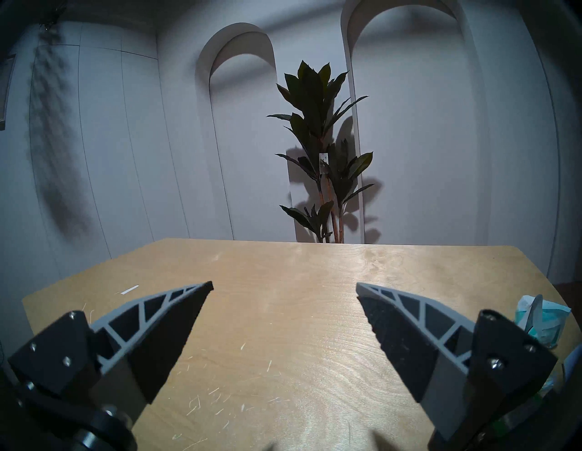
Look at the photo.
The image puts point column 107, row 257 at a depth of 5.0 ft.
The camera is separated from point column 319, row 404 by 0.6 ft.
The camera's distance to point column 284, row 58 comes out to 4.7 ft.
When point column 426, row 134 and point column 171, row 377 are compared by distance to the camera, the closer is point column 171, row 377.
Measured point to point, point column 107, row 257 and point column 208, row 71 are 6.0 ft apart.
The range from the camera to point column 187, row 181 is 6.9 ft.
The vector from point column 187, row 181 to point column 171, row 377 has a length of 7.0 ft.
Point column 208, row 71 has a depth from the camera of 6.1 ft.
